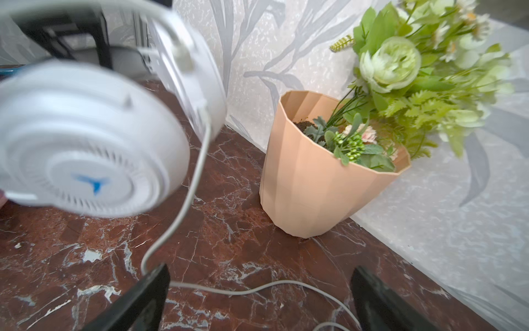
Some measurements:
Would cropping away the right half of this picture keep the white headphones at (94, 146) in view?
Answer:
yes
With pixel columns counted from the left edge, is the centre column minus the white headphones at (94, 146)'s column positive or negative?
Answer:
positive
